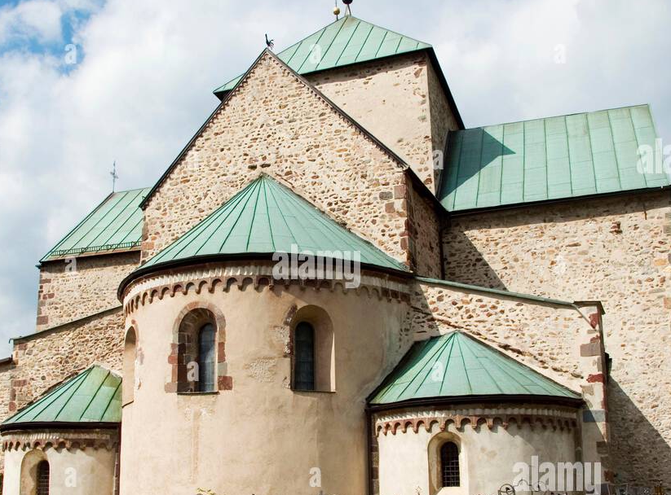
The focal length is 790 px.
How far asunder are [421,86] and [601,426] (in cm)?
1397

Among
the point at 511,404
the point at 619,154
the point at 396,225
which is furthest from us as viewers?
the point at 619,154

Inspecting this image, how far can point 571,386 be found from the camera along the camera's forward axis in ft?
62.1

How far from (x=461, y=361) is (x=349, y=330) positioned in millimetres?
2778

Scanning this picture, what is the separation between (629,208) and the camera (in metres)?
24.9

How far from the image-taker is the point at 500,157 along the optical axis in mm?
28552

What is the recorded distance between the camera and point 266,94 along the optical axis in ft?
79.5

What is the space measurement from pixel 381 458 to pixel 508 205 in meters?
10.7

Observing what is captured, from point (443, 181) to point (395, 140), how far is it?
2.23 metres

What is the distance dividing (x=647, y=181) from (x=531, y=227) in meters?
3.76

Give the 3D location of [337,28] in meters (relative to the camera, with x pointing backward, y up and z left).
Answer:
(-32.10, 8.69, -0.08)

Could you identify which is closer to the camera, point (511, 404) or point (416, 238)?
point (511, 404)

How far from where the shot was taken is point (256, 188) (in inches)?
883

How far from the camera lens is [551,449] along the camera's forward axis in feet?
57.1

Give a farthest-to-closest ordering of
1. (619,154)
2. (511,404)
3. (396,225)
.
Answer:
1. (619,154)
2. (396,225)
3. (511,404)

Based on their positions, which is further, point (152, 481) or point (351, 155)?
point (351, 155)

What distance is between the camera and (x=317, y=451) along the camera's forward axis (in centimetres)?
1772

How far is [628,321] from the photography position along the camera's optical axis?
946 inches

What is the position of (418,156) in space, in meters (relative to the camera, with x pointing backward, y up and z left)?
(-27.42, 3.10, -2.85)

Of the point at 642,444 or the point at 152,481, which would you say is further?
the point at 642,444

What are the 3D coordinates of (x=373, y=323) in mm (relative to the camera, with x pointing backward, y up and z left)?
(-19537, -1898, -951)

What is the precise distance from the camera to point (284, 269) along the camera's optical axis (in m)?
18.5

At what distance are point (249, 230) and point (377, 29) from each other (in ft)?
47.1
